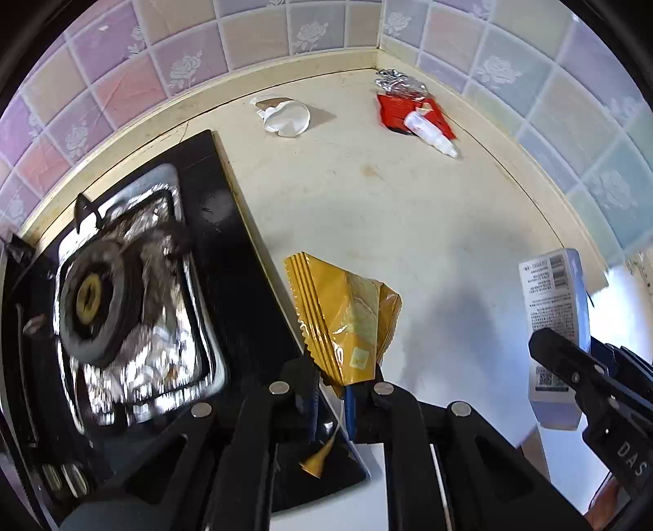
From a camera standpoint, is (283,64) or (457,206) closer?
(457,206)

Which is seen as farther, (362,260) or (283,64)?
(283,64)

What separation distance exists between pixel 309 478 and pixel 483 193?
0.30 metres

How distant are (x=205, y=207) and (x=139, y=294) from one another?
97mm

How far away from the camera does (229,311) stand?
0.17m

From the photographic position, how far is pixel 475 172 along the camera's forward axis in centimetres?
23.4

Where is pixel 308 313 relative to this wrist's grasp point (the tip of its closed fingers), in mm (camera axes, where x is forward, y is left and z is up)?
(-28, 6, 19)

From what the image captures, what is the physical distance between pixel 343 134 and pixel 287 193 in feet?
0.34

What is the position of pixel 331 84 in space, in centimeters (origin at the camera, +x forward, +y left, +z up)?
(29.6, -1.0, 28.0)

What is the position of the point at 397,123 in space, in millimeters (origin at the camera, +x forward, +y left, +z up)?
(248, -85, 177)

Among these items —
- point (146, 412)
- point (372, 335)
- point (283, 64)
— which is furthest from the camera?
point (283, 64)

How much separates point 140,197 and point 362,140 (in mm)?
246

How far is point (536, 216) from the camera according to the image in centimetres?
21.6

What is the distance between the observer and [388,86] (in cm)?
25.6

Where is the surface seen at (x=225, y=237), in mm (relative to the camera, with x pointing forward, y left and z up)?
(195, 82, 31)

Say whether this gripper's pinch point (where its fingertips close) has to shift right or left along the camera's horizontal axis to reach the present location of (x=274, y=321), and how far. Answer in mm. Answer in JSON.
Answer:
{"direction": "left", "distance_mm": 34}

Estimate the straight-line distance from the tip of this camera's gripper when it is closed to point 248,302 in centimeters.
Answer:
7.2

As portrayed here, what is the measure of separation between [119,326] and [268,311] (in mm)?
124

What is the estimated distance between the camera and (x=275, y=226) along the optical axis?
0.669 feet

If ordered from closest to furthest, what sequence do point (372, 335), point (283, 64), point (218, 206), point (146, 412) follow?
point (372, 335)
point (146, 412)
point (218, 206)
point (283, 64)

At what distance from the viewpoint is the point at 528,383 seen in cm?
15.3

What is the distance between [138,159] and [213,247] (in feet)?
0.71

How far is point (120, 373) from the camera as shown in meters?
0.14

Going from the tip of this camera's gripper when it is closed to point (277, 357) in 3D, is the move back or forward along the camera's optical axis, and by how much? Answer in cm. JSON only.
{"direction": "forward", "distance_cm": 3.2}

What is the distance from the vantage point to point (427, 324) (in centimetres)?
17.5

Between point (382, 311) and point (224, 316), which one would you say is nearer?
point (382, 311)

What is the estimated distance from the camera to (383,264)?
0.630 ft
